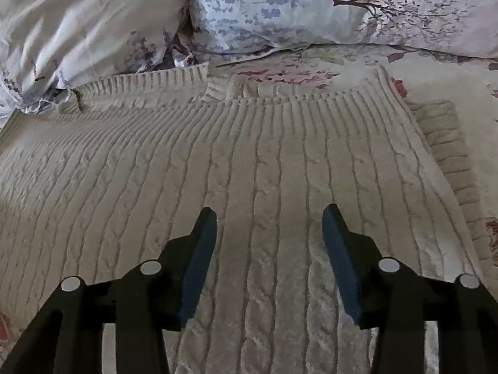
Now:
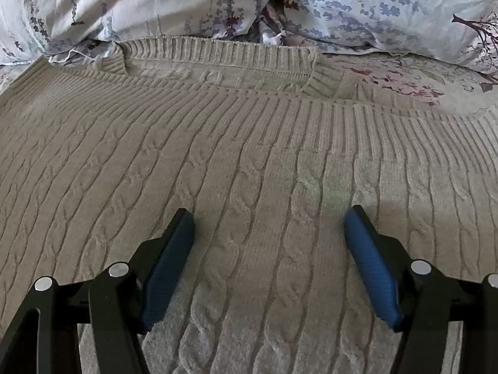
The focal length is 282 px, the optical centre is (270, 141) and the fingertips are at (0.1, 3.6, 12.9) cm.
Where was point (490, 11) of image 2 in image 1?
out of view
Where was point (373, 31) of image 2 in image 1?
[262, 34]
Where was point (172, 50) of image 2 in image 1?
[109, 88]
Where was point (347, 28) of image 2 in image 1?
[241, 38]
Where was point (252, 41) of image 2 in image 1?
[165, 68]
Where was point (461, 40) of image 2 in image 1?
[349, 20]
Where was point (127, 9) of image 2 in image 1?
[71, 62]
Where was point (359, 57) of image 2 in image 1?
[260, 59]
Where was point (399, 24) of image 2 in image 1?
[282, 23]
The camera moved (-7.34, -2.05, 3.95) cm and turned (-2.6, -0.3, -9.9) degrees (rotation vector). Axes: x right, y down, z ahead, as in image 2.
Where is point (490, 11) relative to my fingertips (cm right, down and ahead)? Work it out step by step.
In image 1: out of view, so can't triangulate
Depth by eye ≈ 16.4 cm
Right of the camera ≈ 18.7 cm
Down from the camera ≈ -11.1 cm
From the fingertips = (right, down, depth) - fingertips = (18.7, -11.1, 16.4) - (0.1, 3.6, 12.9) = (18.6, -14.7, 3.5) cm
Between the fingers? no
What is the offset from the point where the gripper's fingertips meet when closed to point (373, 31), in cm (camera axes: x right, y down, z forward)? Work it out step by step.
In image 1: (262, 34)
Lens distortion: too large to triangulate
Depth by eye ≈ 21.4 cm
Right of the camera ≈ 8.7 cm
Down from the camera ≈ -9.4 cm
From the fingertips = (right, down, depth) - fingertips = (8.7, -9.4, 21.4) - (0.1, 3.6, 12.9) = (8.6, -13.0, 8.5) cm
Between the fingers? no
